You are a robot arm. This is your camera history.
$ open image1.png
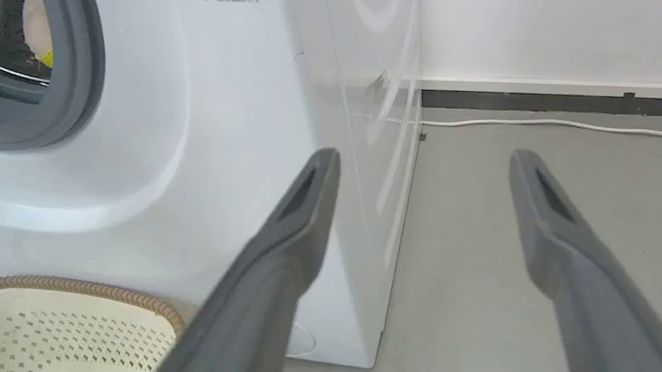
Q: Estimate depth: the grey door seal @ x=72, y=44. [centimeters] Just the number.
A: 29.2
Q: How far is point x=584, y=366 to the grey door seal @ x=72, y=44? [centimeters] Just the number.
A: 32.7
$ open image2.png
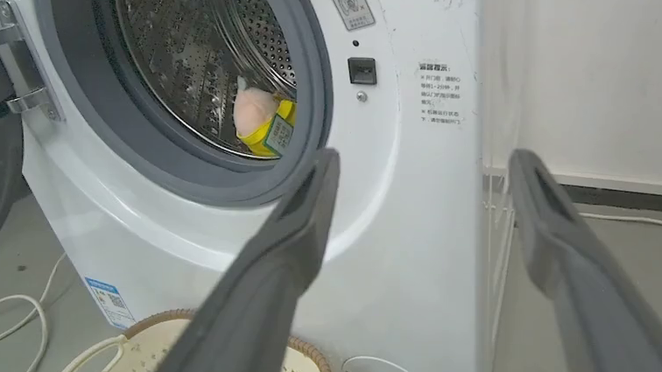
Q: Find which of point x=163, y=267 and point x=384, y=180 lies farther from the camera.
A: point x=163, y=267
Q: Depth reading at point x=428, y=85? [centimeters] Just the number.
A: 29.4
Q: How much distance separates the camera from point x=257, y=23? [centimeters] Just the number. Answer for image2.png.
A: 56.8
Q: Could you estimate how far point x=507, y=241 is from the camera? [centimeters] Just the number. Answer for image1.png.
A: 61.0
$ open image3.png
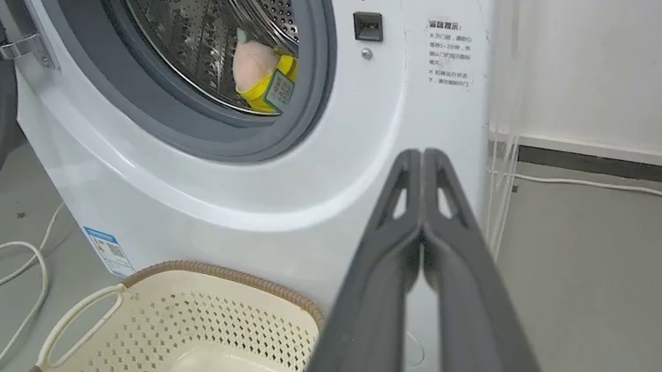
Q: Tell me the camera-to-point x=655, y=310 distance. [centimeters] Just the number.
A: 58.8
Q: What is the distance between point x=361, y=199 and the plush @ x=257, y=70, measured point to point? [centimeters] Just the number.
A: 24.0
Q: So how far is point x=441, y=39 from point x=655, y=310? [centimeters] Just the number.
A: 59.6
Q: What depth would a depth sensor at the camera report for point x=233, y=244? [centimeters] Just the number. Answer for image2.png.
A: 54.5
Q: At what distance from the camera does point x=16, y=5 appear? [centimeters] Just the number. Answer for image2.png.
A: 48.9
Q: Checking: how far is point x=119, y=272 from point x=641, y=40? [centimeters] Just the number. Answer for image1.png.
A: 81.0
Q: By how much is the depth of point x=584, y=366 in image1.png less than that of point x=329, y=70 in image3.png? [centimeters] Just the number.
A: 29.9
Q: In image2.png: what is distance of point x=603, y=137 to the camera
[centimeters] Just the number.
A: 74.2
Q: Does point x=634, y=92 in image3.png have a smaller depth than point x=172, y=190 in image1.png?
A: Nope
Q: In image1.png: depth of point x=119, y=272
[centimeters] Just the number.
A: 47.1
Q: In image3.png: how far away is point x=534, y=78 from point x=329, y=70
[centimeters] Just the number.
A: 56.9
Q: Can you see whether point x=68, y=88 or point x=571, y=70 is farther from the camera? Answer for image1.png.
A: point x=571, y=70
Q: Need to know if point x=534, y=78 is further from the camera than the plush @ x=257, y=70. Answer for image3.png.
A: Yep
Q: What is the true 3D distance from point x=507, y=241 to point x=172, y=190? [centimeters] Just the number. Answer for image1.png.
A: 46.5
